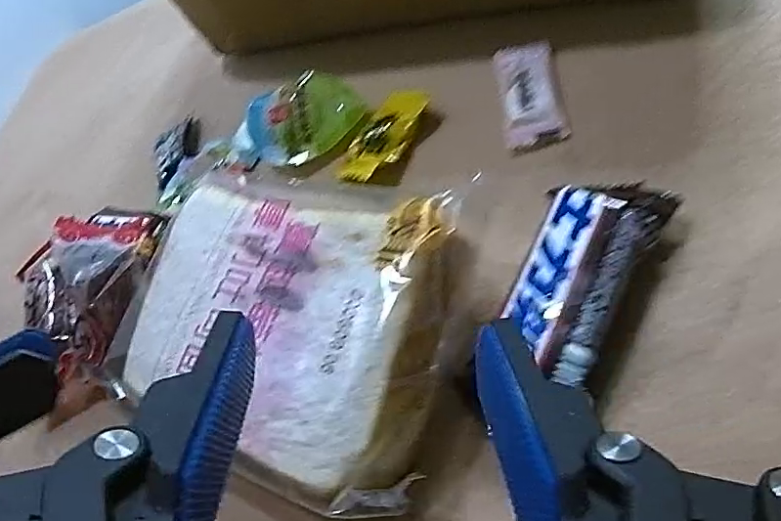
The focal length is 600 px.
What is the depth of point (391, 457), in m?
0.15
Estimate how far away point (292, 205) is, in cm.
18.5
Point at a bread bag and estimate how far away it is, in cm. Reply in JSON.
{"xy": [298, 333], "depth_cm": 16.5}
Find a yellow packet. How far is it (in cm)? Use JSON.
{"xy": [386, 138], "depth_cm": 23.7}
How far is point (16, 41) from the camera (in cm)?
52.5
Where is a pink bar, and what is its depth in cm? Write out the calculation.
Position in the image: (528, 99)
Edge pixels: (501, 104), (560, 90)
Size in the image = √((560 - 501)² + (104 - 90)²) = 61 px
True size ≈ 2.3 cm
Depth = focal length · true size / size in the image = 600 · 2.3 / 61 = 22.6 cm
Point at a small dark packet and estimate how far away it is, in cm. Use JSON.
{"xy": [176, 148], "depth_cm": 30.4}
